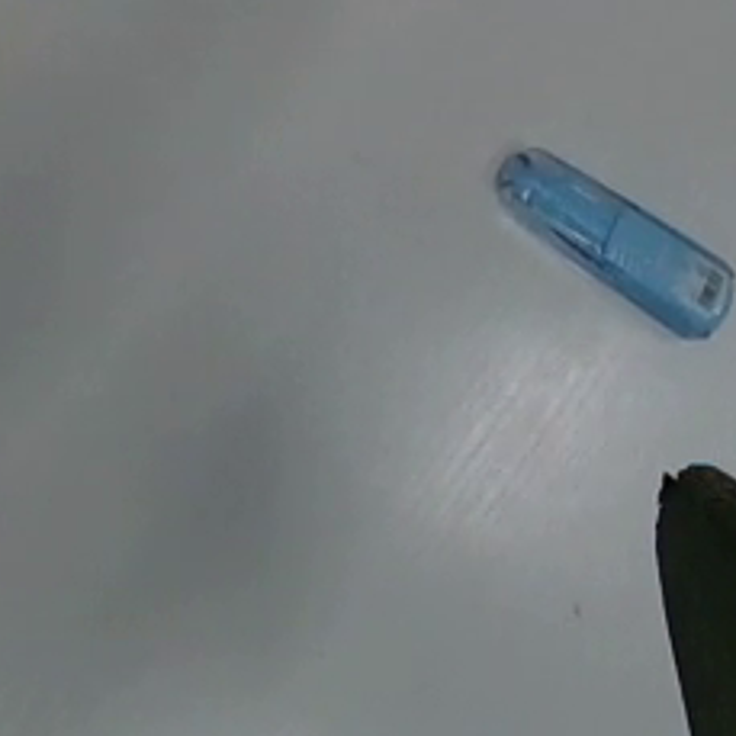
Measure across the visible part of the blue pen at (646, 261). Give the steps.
True size ≈ 8.5 cm
Endpoints: (500, 164), (725, 314)
Size in the image = √((725 - 500)² + (314 - 164)²) = 270 px
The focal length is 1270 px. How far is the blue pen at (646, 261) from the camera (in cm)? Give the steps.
Depth = focal length × true size / size in the image = 1270 × 8.5 / 270 = 40.0 cm
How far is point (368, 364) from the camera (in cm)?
35.8
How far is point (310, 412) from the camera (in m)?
0.35
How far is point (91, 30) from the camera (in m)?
0.33
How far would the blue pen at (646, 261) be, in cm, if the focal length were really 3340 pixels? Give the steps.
Depth = focal length × true size / size in the image = 3340 × 8.5 / 270 = 105.1 cm
